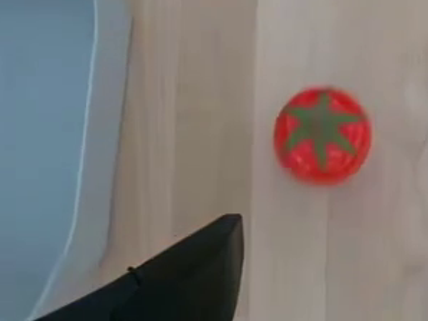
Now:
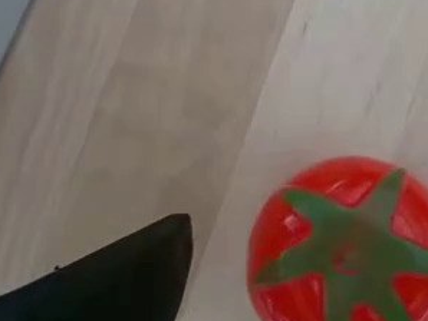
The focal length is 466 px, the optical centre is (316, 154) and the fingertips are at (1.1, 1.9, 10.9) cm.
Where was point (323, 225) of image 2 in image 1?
[304, 118]
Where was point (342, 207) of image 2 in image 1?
[313, 112]
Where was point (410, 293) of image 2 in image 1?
[347, 132]
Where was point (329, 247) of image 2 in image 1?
[310, 126]
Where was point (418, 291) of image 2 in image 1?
[350, 131]
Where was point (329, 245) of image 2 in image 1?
[309, 125]
